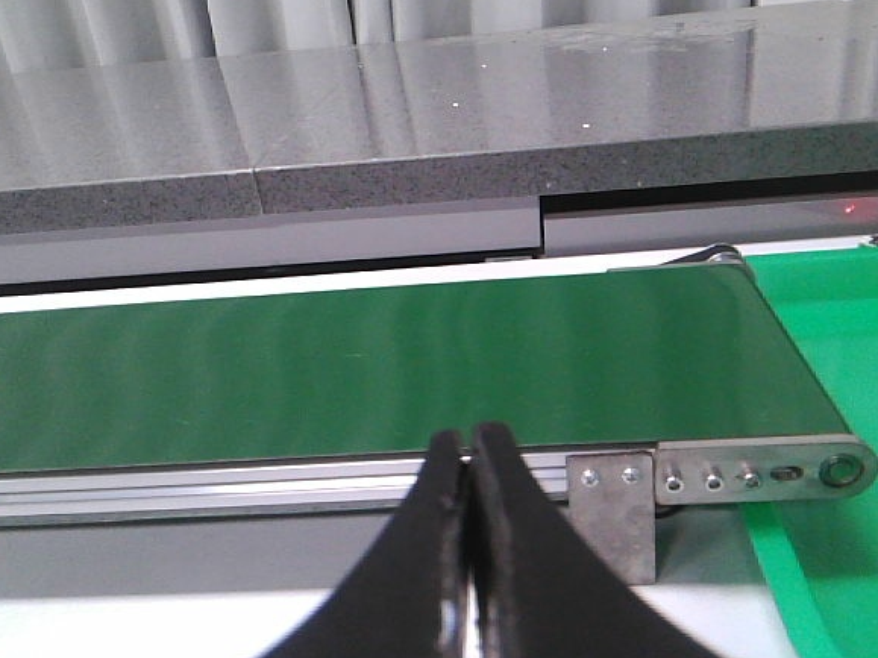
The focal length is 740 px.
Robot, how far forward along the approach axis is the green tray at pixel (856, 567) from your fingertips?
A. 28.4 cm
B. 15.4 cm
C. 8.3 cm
B
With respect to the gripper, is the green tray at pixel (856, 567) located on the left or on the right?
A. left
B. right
B
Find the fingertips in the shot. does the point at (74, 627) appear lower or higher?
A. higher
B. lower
B
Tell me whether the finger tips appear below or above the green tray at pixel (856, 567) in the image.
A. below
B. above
B
